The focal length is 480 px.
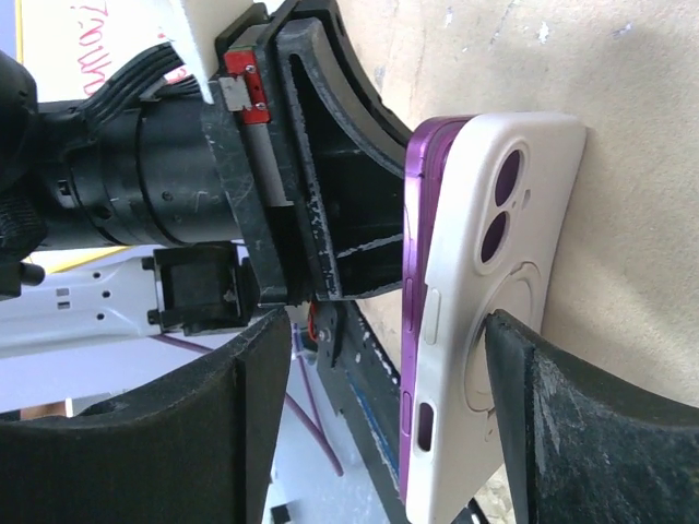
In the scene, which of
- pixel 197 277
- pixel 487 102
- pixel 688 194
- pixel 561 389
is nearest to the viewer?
pixel 561 389

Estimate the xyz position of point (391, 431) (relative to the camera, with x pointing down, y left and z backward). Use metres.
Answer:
(0.126, -0.032, -0.349)

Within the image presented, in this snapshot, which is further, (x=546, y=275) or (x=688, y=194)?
(x=546, y=275)

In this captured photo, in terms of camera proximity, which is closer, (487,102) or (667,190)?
(667,190)

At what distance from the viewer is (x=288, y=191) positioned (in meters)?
0.15

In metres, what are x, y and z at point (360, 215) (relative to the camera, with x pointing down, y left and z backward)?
(-0.017, -0.005, -0.178)

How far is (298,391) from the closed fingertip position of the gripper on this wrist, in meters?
0.45

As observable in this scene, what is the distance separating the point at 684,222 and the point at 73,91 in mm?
482

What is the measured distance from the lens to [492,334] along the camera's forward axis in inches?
5.27

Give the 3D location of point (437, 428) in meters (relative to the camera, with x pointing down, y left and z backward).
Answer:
(0.053, -0.028, -0.149)

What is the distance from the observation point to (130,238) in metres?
0.18

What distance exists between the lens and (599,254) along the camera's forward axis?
0.16 m

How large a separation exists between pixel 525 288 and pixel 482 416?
4.7 centimetres

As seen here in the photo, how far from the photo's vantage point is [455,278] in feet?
0.42

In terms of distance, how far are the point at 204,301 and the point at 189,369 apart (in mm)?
338

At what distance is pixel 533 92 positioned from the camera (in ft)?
0.61

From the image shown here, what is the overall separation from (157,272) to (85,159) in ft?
0.87

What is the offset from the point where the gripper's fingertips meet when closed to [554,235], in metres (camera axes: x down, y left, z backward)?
(-0.028, -0.063, -0.019)

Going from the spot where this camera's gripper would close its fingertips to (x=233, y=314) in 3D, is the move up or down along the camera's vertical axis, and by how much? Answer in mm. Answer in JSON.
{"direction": "down", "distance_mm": 30}

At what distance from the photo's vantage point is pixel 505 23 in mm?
197

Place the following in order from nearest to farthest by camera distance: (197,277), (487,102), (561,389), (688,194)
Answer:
1. (561,389)
2. (688,194)
3. (487,102)
4. (197,277)

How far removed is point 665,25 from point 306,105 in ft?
0.36

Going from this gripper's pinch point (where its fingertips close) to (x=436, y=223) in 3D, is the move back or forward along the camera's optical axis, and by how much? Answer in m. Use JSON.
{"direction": "back", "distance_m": 0.022}

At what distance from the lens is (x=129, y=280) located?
410 mm

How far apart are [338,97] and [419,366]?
0.276ft

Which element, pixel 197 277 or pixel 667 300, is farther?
pixel 197 277

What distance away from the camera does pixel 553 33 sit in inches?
6.78
